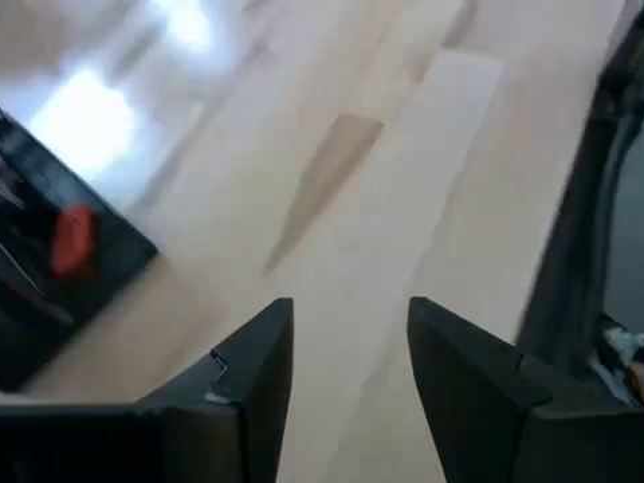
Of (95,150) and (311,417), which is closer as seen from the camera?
(311,417)

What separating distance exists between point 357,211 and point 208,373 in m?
0.18

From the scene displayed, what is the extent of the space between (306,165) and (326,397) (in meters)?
0.13

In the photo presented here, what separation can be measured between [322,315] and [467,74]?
176 mm

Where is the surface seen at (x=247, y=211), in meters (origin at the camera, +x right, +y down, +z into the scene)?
(-0.043, -0.017, 0.251)

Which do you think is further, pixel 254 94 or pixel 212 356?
pixel 254 94

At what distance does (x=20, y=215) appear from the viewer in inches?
9.42

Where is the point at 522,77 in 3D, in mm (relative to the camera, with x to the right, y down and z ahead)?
(121, -99, 261)

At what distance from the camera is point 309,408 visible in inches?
7.58

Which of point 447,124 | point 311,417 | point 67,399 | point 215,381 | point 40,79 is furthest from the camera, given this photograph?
point 40,79

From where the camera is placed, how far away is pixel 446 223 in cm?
22.3

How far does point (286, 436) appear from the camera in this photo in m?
0.19

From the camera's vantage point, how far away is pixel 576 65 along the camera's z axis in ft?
0.85

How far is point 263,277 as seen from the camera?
22.8 cm

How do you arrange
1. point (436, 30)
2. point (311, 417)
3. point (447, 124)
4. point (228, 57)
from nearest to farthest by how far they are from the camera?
point (311, 417), point (447, 124), point (436, 30), point (228, 57)

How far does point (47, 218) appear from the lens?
0.804ft

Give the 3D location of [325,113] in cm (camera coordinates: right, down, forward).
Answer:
(0.2, -8.1, 27.6)

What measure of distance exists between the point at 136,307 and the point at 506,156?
0.22m

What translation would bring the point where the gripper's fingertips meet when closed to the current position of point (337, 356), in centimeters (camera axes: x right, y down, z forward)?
(-0.2, 3.3, 9.2)

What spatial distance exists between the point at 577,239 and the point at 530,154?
0.178 ft

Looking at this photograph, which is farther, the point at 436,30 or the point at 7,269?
the point at 436,30

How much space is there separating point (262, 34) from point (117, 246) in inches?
7.60

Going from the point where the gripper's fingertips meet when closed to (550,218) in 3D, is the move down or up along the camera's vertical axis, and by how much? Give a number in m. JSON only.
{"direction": "up", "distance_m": 0.032}

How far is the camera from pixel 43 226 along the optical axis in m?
0.24

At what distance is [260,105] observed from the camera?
290 mm

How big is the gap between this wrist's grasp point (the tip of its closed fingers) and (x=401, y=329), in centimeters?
9.8

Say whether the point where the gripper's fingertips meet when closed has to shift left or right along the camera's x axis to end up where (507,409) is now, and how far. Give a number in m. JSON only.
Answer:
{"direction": "right", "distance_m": 0.017}
